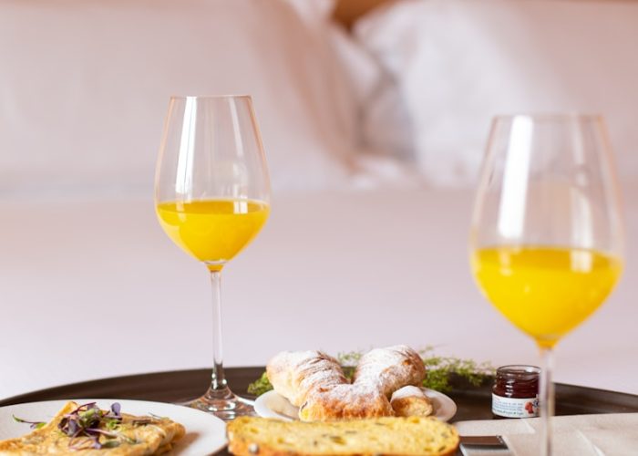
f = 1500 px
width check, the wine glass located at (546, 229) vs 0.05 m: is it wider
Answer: Yes.
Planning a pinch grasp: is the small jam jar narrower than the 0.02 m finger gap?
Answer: No.
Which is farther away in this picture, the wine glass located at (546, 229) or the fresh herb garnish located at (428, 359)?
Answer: The fresh herb garnish.
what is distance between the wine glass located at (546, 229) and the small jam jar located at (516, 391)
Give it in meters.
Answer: 0.213 m.
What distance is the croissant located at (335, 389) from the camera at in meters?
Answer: 1.104 m.
